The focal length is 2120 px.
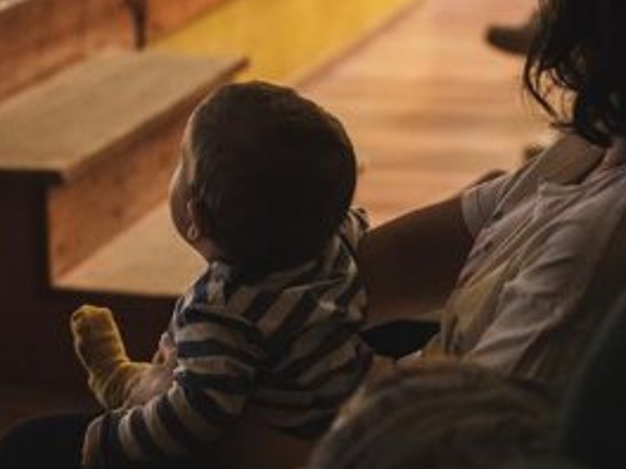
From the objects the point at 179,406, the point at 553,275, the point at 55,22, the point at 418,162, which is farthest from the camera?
the point at 418,162

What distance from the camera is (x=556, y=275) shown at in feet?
4.61

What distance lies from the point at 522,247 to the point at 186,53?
307cm

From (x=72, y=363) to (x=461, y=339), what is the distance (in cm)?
199

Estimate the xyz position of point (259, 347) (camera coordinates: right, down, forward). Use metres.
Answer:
(-0.04, 0.09, 1.75)

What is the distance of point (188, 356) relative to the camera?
174 cm

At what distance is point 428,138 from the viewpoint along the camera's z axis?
5.24 m

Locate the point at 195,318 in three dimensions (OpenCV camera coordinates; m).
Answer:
(-0.10, 0.07, 1.75)

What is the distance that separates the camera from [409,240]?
187cm

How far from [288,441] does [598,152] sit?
13.8 inches

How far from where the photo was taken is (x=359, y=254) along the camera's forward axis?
1.87 metres

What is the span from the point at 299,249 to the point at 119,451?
221mm

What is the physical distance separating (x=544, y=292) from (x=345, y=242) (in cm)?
47

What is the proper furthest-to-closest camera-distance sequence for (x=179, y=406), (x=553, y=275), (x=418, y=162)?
(x=418, y=162) > (x=179, y=406) > (x=553, y=275)

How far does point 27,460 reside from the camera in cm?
188

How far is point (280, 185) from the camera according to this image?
5.58ft

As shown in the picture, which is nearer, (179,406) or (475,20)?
(179,406)

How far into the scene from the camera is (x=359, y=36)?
6.43 metres

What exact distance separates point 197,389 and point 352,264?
192 mm

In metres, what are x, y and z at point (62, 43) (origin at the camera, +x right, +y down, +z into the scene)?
(-0.47, -0.36, 4.02)

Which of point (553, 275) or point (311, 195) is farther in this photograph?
point (311, 195)

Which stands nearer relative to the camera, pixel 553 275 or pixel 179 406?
pixel 553 275

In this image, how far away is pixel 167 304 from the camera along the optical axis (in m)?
3.25
